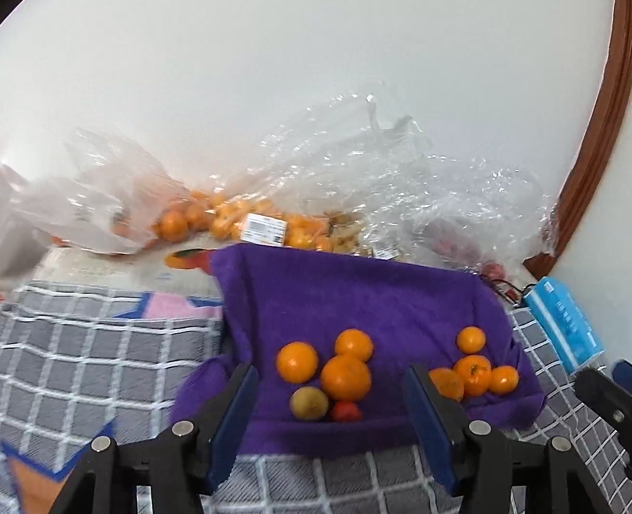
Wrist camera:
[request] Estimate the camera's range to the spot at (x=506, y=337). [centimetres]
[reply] 29.7 cm
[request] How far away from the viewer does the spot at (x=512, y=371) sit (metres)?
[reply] 0.247 m
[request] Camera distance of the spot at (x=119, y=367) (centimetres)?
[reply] 20.3 cm
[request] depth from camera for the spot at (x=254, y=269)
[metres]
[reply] 0.315 m
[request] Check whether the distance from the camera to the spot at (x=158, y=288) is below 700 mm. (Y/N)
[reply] Y
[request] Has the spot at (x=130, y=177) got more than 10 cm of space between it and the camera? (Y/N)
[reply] Y
